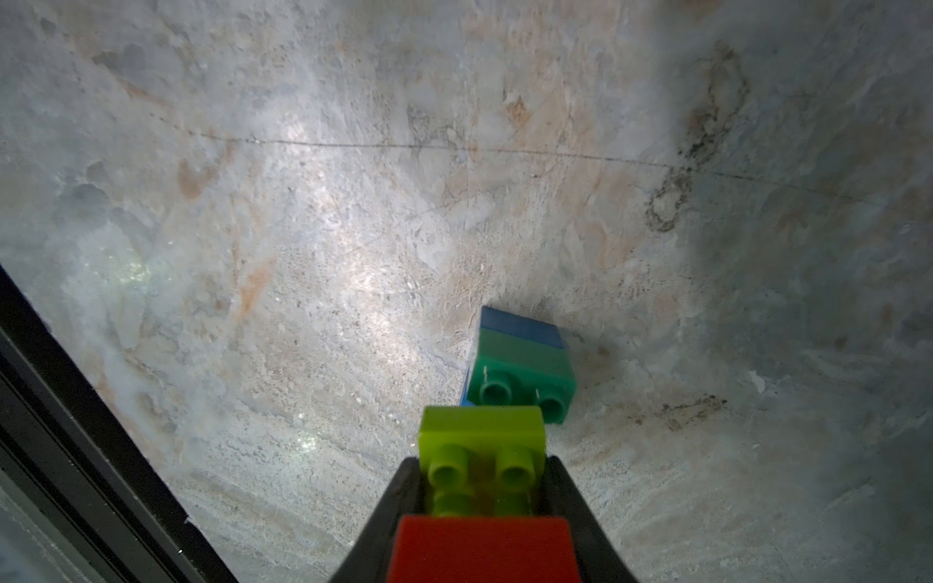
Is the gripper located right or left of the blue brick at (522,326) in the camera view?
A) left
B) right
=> A
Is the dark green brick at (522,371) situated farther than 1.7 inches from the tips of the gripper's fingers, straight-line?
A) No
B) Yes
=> A
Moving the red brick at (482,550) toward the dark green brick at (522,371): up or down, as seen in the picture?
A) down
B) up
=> B
